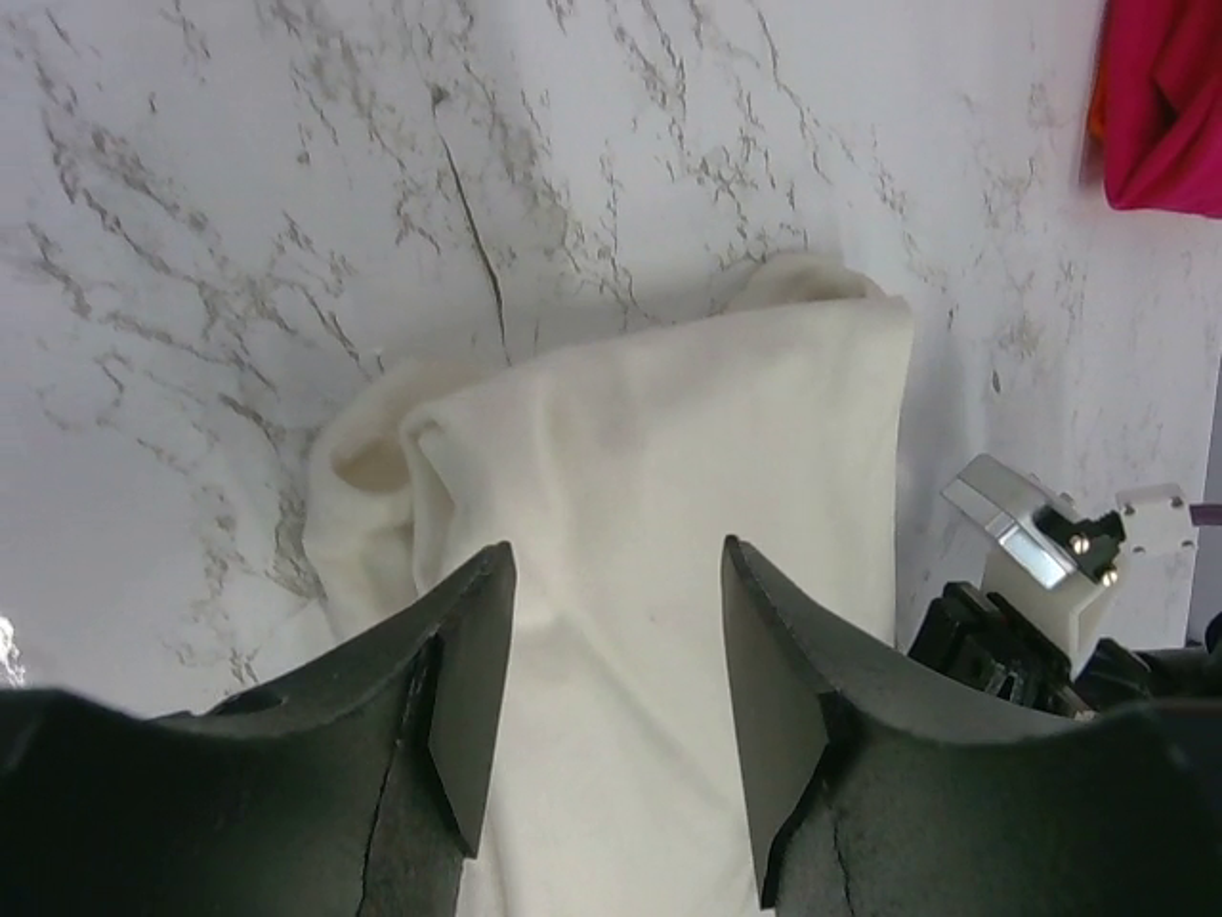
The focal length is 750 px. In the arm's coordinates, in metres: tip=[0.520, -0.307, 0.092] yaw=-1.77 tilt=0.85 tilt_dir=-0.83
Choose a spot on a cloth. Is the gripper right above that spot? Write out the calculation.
Cloth: at (1156, 113)
Going straight down, the gripper lands at: (523, 508)
Error right in the picture ~ 0.327 m
Error up in the picture ~ 0.128 m
Picture right, in the arm's axes = (cos(yaw), sin(yaw)) = (cos(-1.77), sin(-1.77)) = (-0.198, -0.980)
Picture up, in the arm's axes = (-sin(yaw), cos(yaw)) = (0.980, -0.198)
Move = error right * picture right + error up * picture up = 0.327 * (-0.198, -0.980) + 0.128 * (0.980, -0.198) = (0.061, -0.346) m
New position = tip + move = (0.520, -0.307) + (0.061, -0.346) = (0.581, -0.653) m
Distance to move = sqrt(0.061**2 + (-0.346)**2) = 0.351 m
Lined up (within 0.02 m)? 0.351 >= 0.02, so no
